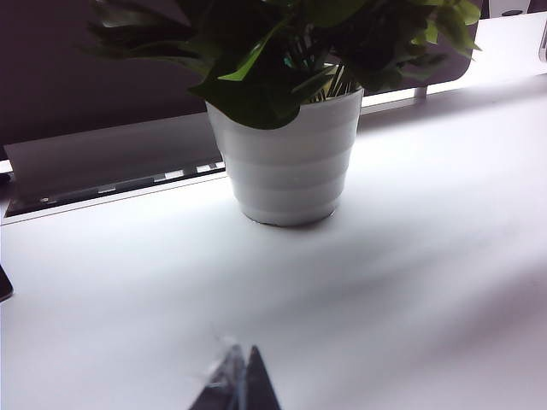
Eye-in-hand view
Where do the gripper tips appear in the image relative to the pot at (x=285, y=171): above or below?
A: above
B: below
B

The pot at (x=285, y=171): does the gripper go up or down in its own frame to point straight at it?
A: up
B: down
B

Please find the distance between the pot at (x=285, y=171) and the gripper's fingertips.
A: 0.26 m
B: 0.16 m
A

